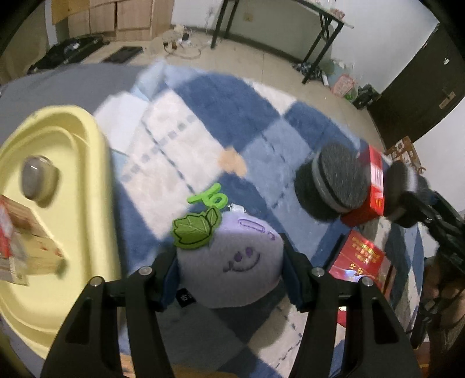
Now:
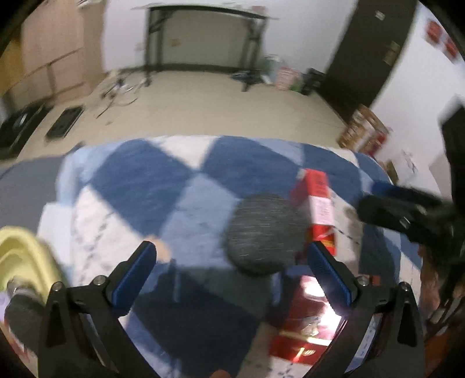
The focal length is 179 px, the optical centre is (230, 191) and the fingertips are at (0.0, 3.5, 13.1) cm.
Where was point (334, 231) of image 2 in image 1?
[383, 198]
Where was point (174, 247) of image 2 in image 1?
[252, 166]
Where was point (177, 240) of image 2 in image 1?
[256, 161]
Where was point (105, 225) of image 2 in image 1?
[184, 126]
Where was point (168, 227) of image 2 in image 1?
[250, 147]
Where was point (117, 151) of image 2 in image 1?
[207, 75]
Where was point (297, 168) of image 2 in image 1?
[355, 150]
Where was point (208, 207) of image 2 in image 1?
[287, 145]
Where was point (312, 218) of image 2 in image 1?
[371, 180]
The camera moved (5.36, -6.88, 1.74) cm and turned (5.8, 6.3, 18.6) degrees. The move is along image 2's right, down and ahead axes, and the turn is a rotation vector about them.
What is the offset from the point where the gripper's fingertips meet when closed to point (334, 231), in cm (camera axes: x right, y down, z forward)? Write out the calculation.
Match in image 1: (383, 198)
Lens distortion: too large to triangulate
Estimated depth ≈ 15.3 cm
Right of the camera ≈ 10.3 cm
Down from the camera ≈ 4.0 cm
Offset = (right, down, depth) - fingertips = (10.3, 4.0, 15.3) - (0.0, 3.5, 13.1) = (10.3, 0.5, 2.2) cm
Is that point where the fingertips would close? no
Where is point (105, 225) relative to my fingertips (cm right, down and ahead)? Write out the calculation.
Match in image 1: (184, 126)
Lens distortion: too large to triangulate
Estimated depth ≈ 16.5 cm
Right of the camera ≈ -14.1 cm
Down from the camera ≈ 3.9 cm
Offset = (right, down, depth) - fingertips = (-14.1, 3.9, 16.5) - (0.0, 3.5, 13.1) = (-14.1, 0.4, 3.4) cm
Is that point where the fingertips would close? no
